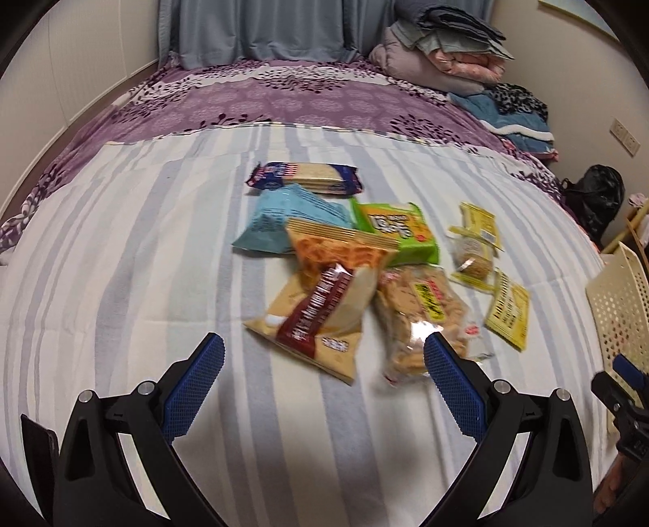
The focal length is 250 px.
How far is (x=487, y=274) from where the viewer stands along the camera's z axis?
0.20 metres

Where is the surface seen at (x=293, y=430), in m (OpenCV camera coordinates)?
(-0.018, 0.106, 0.134)

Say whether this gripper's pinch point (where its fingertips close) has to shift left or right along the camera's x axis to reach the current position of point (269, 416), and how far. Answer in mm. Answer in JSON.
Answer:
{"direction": "left", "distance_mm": 33}

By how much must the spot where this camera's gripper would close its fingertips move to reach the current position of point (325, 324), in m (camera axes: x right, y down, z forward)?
(0.002, 0.001, 0.022)

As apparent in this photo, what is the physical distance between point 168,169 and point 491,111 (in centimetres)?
132.1

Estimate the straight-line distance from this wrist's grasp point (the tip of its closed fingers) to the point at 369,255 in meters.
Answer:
0.06

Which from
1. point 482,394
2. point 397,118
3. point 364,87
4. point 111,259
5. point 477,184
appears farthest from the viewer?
point 364,87

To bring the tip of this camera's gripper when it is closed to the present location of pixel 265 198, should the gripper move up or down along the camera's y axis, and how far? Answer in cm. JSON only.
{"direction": "up", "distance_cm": 9.1}

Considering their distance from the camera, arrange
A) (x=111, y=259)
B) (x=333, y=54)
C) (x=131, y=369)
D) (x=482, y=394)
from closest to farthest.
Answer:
(x=482, y=394) < (x=131, y=369) < (x=111, y=259) < (x=333, y=54)

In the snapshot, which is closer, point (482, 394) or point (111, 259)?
point (482, 394)

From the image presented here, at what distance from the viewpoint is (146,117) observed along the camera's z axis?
1.699 ft

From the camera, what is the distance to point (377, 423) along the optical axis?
142mm

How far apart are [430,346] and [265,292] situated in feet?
0.42

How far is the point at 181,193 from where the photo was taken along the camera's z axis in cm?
25.6

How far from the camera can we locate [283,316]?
6.12 inches

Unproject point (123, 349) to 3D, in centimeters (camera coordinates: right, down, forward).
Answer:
(-15.6, 6.6, 14.2)

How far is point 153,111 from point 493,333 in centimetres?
94.8

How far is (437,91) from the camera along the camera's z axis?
948 mm

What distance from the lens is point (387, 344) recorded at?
174mm

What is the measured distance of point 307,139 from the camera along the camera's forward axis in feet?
1.52

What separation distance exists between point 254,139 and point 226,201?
269 millimetres

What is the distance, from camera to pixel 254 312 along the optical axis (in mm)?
178

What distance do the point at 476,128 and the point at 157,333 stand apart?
1122 mm

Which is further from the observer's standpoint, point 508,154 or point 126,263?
point 508,154

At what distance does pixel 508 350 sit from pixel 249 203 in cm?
29.8

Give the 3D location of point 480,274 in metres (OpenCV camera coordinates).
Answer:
(0.150, 0.008, 0.203)

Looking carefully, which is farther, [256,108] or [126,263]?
[256,108]
